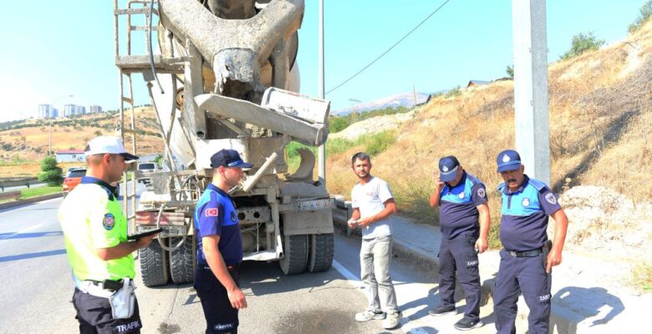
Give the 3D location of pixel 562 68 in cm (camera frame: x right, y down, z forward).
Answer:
(890, -369, 1634)

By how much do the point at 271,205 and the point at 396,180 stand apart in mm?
8627

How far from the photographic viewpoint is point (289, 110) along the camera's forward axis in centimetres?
449

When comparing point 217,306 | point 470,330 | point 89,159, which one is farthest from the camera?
point 470,330

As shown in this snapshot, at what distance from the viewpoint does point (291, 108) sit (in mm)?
4500

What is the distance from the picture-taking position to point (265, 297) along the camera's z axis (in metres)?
5.32

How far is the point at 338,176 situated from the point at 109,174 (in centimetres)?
1439

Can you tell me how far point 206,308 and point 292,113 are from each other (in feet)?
7.32

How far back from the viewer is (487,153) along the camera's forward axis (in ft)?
38.0

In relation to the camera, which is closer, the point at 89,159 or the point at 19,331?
the point at 89,159

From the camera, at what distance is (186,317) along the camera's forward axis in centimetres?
473

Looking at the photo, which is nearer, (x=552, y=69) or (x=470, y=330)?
(x=470, y=330)

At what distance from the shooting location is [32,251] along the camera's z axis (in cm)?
884

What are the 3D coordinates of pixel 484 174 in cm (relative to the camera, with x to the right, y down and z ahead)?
(357, 18, 982)

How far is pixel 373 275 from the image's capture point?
4414mm

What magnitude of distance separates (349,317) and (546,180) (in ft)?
9.92

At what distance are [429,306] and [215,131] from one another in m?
3.22

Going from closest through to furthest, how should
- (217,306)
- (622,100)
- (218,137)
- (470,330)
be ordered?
(217,306) < (470,330) < (218,137) < (622,100)

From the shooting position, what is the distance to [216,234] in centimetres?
278

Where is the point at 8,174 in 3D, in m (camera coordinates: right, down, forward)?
(-35.62, 0.80, 48.88)

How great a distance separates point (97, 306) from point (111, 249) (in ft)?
1.10

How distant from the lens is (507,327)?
353cm

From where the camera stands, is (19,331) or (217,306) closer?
(217,306)
